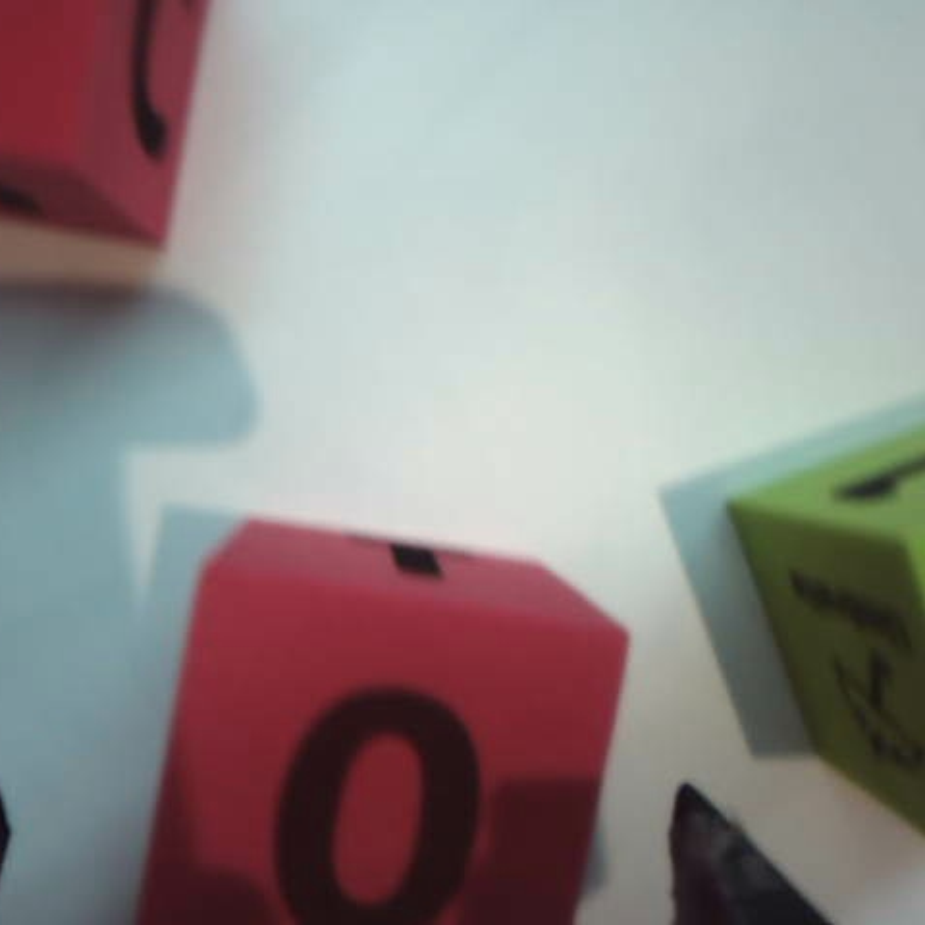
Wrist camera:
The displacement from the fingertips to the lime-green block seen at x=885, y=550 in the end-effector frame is 0.067 m right, 0.017 m up and 0.027 m forward.
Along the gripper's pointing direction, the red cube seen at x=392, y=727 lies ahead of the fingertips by 0.008 m.
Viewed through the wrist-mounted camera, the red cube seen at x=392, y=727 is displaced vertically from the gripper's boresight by 0.004 m up.
